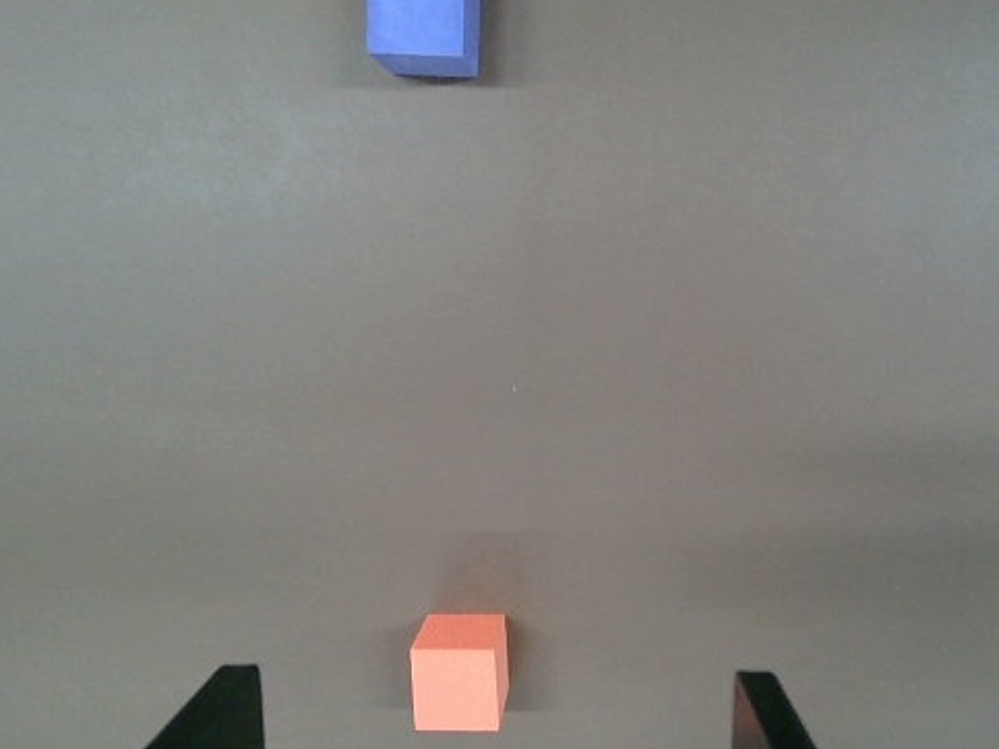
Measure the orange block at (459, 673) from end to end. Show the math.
Physical span: about 8.1 cm
Endpoints: (459, 615), (459, 731)
Apparent span = 731 - 615 = 116 px
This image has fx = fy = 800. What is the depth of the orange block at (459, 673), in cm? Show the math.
Depth = focal length * physical span / apparent span = 800 * 8.1 / 116 = 55.9 cm
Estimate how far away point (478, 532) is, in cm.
60.3
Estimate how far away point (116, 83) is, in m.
0.56
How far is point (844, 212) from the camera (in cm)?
55.1
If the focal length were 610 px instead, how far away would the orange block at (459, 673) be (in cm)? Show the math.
Depth = focal length * physical span / apparent span = 610 * 8.1 / 116 = 42.6 cm
